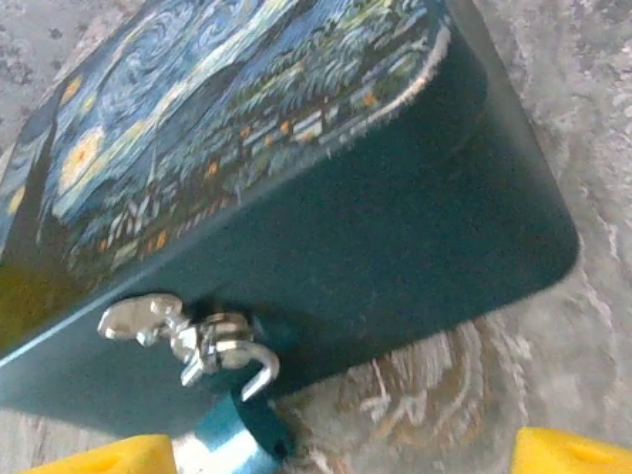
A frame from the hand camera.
Along the tool axis, the metal hasp at (214, 343) sits beyond the tool tip by 3.7 cm.
Seen from the wrist camera, the metal hasp at (214, 343) is offset from the fingertips by 2.9 cm to the left.
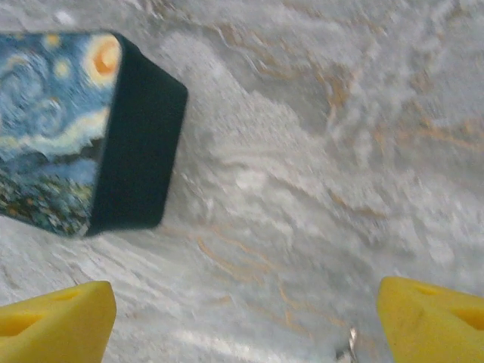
Along the tool axis, the blue-and-yellow swirl-print box at (91, 113) sits beyond the tool tip by 10.9 cm.
Seen from the wrist camera, the blue-and-yellow swirl-print box at (91, 113) is offset from the fingertips by 9.2 cm to the left.
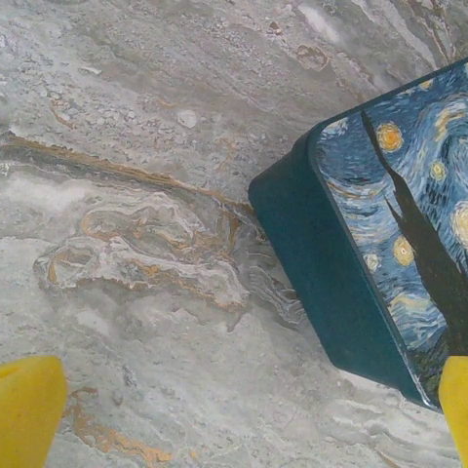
Along the tool axis, the blue-and-yellow swirl-print box at (405, 214) sits beyond the tool tip by 7.6 cm.
Seen from the wrist camera, the blue-and-yellow swirl-print box at (405, 214) is offset from the fingertips by 6.3 cm to the right.
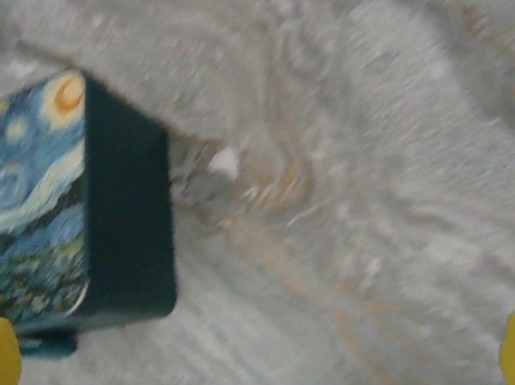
Along the tool axis, the blue-and-yellow swirl-print box at (23, 212) sits beyond the tool tip by 13.8 cm.
Seen from the wrist camera, the blue-and-yellow swirl-print box at (23, 212) is offset from the fingertips by 11.6 cm to the left.
